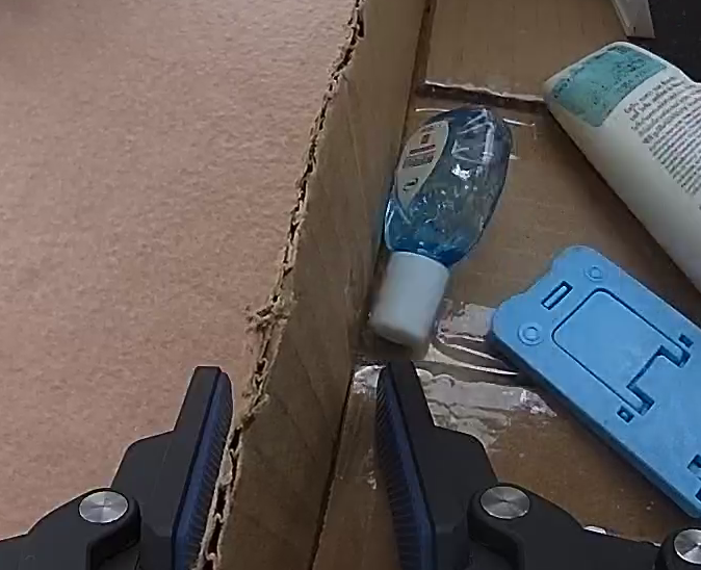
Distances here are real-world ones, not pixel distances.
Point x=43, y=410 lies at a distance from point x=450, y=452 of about 9.5 cm.
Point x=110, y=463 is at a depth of 13.0 cm.
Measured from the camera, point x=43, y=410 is 13.5 cm away.
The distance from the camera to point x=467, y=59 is 18.3 cm.
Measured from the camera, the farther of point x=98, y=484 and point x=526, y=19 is point x=526, y=19.
